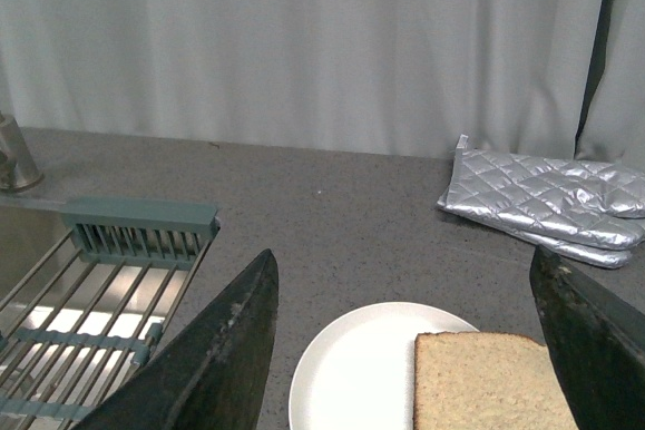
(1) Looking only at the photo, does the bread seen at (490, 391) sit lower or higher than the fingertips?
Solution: lower
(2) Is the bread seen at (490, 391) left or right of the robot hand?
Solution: right
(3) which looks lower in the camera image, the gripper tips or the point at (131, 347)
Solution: the point at (131, 347)
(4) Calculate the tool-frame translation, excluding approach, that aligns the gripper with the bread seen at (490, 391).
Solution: right by 3.7 inches, then down by 9.6 inches
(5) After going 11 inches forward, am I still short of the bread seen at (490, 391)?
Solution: nope
